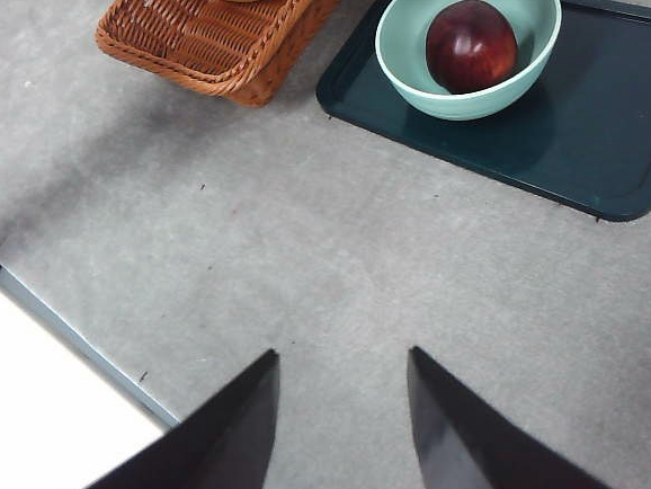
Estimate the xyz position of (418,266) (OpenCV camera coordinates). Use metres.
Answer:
(0.063, 0.015, 0.341)

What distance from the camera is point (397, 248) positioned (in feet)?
1.152

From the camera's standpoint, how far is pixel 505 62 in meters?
0.336

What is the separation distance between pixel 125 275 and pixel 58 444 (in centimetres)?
13.1

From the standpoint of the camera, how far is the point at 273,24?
389 mm

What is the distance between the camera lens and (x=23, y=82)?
0.576 metres

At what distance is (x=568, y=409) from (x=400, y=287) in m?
0.121

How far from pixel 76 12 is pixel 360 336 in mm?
525

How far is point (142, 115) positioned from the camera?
0.491 metres

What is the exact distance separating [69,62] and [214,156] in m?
0.251

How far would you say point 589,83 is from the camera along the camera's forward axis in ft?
1.153

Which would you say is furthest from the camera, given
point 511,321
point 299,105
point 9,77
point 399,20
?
point 9,77

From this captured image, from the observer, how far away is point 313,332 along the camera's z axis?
345 mm

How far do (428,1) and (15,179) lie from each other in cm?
42.2

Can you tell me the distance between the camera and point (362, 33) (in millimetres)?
440

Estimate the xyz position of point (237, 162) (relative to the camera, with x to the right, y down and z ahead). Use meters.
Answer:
(-0.074, -0.069, 0.430)

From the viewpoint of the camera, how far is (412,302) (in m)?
0.332

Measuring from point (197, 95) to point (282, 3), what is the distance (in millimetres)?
117

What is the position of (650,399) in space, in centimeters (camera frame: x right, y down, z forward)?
(17.5, 8.3, 26.9)

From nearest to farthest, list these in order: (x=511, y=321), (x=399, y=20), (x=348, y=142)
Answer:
1. (x=511, y=321)
2. (x=399, y=20)
3. (x=348, y=142)

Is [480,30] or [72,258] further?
[72,258]

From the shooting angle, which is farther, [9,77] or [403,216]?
[9,77]

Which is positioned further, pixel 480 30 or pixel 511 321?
pixel 480 30
